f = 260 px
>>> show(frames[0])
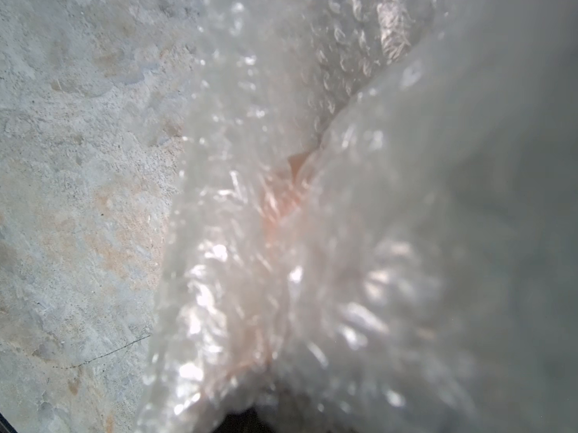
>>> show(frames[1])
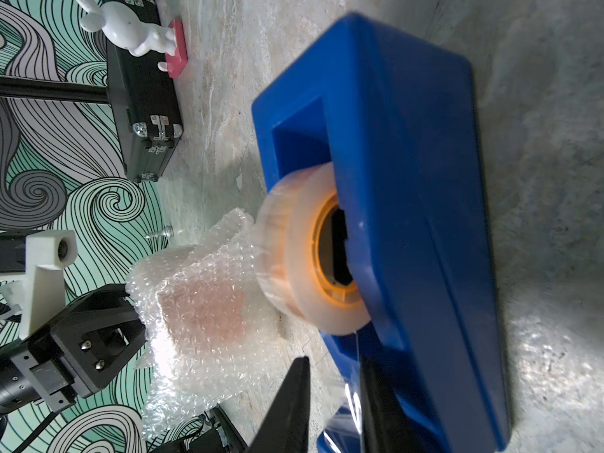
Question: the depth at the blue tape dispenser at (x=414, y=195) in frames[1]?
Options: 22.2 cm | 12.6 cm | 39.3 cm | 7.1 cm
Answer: 7.1 cm

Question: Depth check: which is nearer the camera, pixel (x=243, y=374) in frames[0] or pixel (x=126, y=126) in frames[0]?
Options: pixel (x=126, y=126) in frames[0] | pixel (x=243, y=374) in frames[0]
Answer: pixel (x=243, y=374) in frames[0]

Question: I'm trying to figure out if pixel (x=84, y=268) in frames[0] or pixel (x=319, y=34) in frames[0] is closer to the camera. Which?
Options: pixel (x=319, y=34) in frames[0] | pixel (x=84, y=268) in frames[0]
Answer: pixel (x=319, y=34) in frames[0]

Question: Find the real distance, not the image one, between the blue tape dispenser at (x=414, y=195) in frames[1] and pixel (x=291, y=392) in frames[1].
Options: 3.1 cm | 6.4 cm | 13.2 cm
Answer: 6.4 cm

